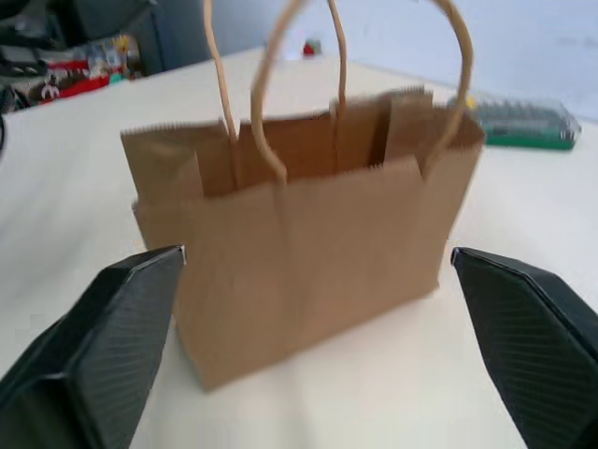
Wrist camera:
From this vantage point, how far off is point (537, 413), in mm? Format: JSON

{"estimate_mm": 68}

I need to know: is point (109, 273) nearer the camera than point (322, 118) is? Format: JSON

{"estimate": true}

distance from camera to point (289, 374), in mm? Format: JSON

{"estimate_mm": 244}

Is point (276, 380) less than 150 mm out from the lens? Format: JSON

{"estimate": false}

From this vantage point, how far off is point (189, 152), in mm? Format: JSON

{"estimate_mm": 187}

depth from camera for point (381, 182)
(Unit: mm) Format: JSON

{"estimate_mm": 200}

